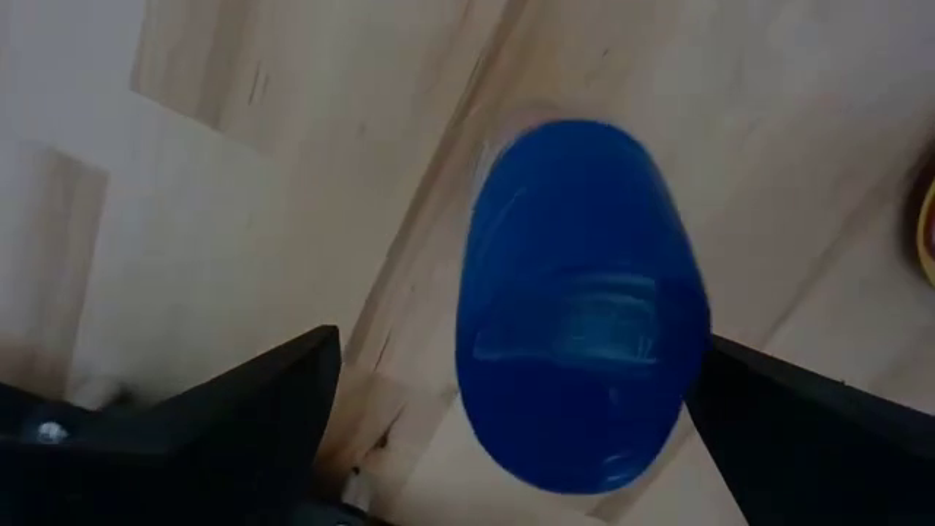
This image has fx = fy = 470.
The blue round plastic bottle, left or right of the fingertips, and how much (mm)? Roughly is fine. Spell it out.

right by seven millimetres

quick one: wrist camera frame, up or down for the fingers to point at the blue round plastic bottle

up

